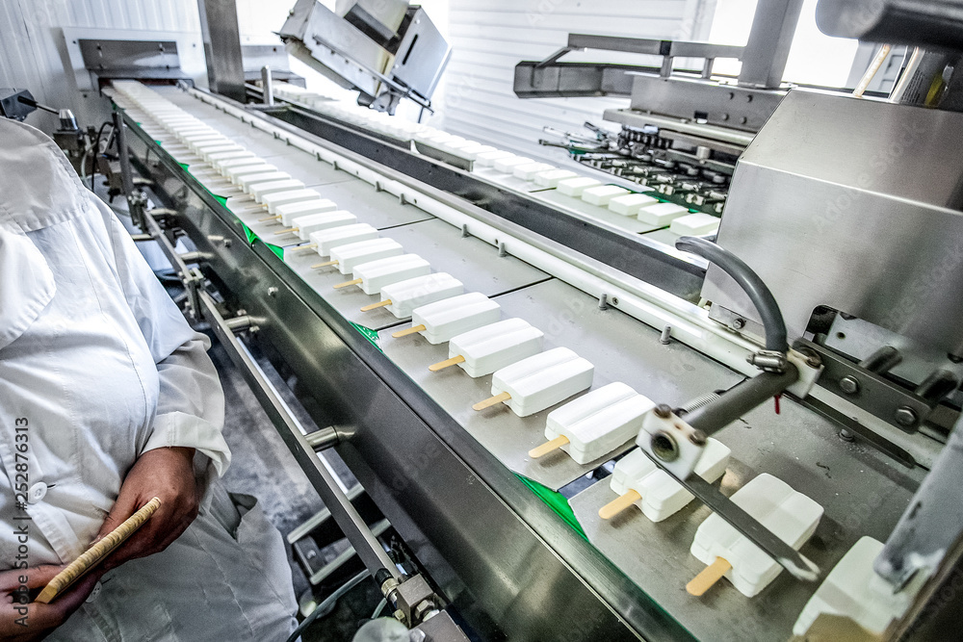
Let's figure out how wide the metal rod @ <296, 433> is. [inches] 1.0 inches
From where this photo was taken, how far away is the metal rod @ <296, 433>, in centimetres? 93.6 centimetres
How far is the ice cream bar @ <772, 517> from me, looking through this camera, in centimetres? 59.0 centimetres
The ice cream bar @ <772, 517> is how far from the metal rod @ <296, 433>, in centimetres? 66.2 centimetres
